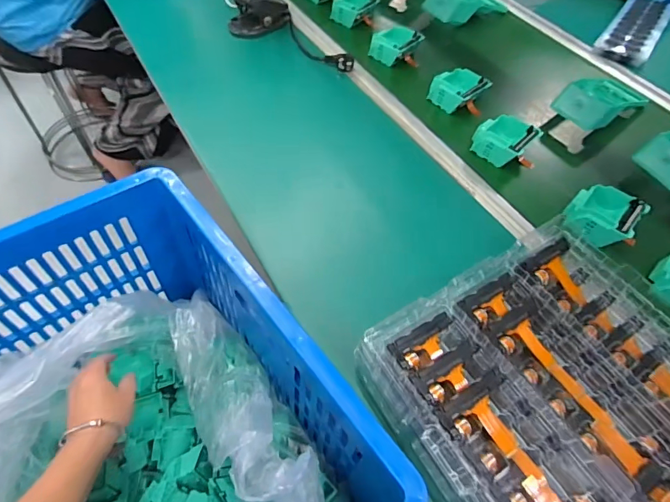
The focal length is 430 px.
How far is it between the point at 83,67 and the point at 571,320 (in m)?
1.454

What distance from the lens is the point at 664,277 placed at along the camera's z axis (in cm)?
52.0

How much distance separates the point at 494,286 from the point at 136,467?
58.8 cm

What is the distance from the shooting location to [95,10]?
3.874ft

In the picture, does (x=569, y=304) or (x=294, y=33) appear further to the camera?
(x=294, y=33)

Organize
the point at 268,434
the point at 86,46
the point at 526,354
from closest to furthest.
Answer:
the point at 526,354 → the point at 268,434 → the point at 86,46

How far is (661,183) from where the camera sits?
0.639 m

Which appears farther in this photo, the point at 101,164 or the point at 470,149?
the point at 101,164

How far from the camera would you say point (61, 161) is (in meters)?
1.694

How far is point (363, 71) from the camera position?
776mm

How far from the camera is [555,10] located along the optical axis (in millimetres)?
990

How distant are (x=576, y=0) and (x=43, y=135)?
71.59 inches

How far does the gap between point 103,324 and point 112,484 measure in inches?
9.80

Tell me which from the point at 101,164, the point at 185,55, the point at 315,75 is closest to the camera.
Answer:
the point at 315,75

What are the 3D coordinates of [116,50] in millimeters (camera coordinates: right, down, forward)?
(-641, -588, 1248)

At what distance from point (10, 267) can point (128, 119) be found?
3.672 feet

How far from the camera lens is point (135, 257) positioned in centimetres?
60.1

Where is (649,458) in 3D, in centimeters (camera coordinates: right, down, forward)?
(26.4, 17.4, 35.7)

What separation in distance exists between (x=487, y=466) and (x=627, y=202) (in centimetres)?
43.4

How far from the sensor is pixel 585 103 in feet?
2.275

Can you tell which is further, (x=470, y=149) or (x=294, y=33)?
(x=294, y=33)

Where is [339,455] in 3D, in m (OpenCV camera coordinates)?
(0.006, 0.262, 0.545)

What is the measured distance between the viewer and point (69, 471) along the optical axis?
0.386 meters
